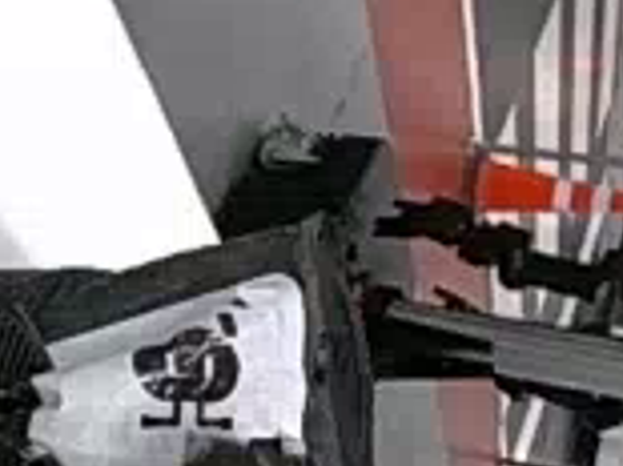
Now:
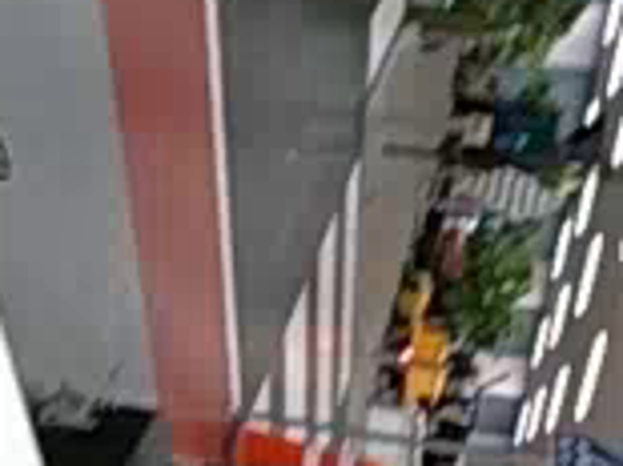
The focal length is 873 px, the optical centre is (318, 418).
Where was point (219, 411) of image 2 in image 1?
[458, 145]
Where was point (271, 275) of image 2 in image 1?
out of view
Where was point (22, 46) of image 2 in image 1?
out of view
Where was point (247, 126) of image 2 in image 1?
out of view
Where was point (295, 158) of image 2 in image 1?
out of view
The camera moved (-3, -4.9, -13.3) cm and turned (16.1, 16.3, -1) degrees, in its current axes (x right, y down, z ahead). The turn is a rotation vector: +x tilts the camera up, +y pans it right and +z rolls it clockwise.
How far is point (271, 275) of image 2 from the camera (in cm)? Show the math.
Same point in image 1: out of view, so can't triangulate
Depth by eye ~ 465.1 cm
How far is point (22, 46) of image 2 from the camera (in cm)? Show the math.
Same point in image 1: out of view, so can't triangulate
Depth by eye ~ 201.8 cm
